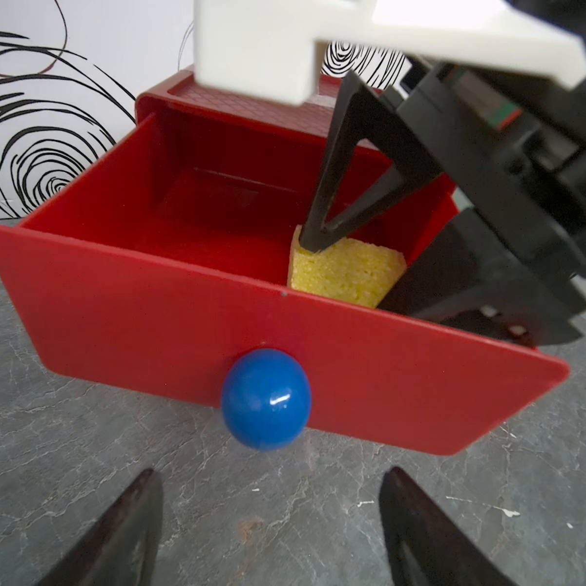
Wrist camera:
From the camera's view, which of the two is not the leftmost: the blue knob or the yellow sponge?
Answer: The yellow sponge.
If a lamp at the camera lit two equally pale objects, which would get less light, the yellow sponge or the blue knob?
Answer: The yellow sponge.
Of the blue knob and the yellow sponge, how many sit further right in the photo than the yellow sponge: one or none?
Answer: None.
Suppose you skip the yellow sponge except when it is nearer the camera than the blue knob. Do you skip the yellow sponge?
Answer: Yes.
